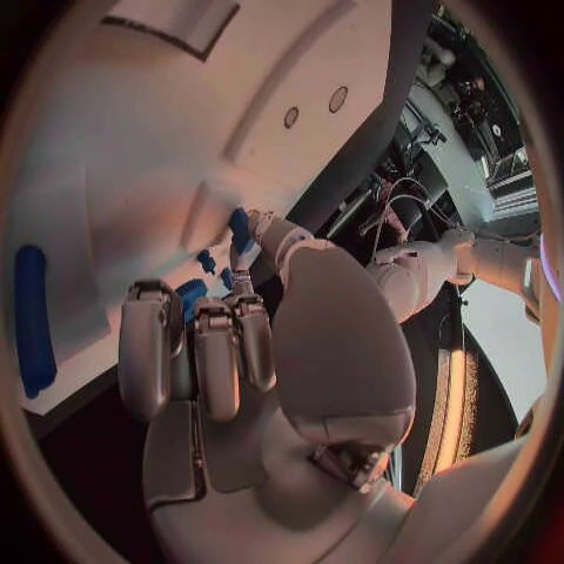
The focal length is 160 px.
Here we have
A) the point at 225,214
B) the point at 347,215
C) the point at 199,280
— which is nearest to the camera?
the point at 225,214

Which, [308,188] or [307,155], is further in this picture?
[308,188]

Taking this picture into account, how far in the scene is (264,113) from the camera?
0.070 m

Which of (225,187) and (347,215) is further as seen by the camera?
(347,215)

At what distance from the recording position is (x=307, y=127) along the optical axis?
0.333 feet

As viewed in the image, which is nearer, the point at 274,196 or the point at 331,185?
the point at 274,196

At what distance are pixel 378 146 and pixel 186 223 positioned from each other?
43.8cm

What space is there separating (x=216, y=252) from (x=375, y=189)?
138.6cm

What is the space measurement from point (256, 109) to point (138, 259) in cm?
10.4

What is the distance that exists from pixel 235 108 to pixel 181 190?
1.92 inches

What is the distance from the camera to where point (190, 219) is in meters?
0.098

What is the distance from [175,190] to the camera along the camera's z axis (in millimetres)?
75

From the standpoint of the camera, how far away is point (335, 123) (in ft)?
0.392

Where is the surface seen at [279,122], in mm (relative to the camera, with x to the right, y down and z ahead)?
(1, -81, 82)

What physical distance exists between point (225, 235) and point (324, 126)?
0.125 m

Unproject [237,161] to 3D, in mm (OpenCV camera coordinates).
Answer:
(-25, -60, 87)

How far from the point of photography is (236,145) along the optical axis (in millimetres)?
79

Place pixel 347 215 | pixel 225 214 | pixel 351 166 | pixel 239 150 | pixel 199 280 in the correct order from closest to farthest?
1. pixel 239 150
2. pixel 225 214
3. pixel 199 280
4. pixel 351 166
5. pixel 347 215

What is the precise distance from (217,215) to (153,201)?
0.053 m

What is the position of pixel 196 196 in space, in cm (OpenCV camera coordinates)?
(-5.3, -4.4, 9.0)

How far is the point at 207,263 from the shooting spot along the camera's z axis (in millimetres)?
148

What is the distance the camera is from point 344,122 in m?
0.127

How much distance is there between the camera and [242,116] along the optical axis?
7.0 centimetres
